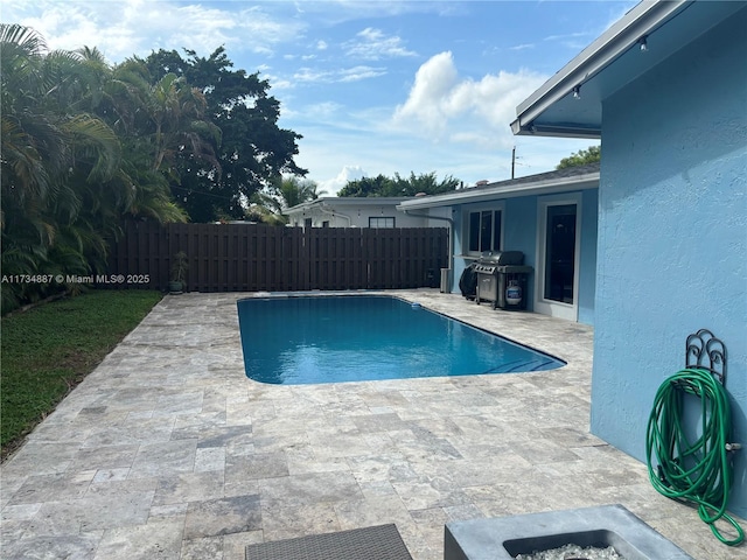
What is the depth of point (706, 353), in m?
3.189
